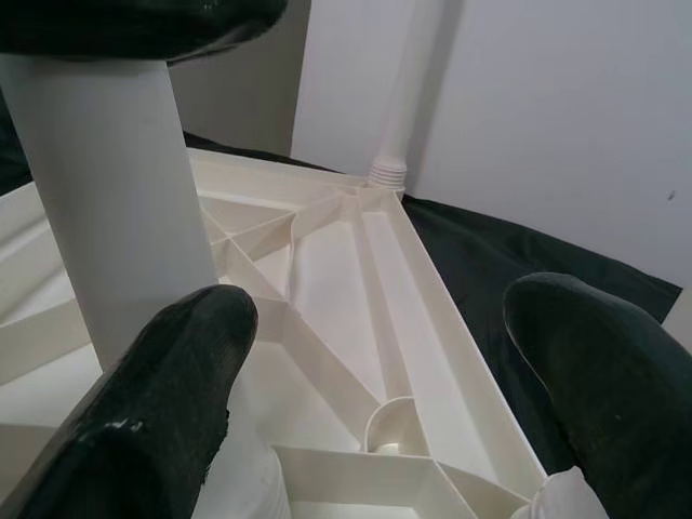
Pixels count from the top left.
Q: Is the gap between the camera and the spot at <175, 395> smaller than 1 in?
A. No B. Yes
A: A
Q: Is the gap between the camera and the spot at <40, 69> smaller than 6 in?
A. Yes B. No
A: A
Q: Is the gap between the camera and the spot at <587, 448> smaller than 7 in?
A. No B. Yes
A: B
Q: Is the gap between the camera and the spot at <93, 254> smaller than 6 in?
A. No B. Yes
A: B
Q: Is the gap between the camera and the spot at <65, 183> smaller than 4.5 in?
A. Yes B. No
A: A
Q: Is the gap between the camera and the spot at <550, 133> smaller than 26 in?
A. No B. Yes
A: B
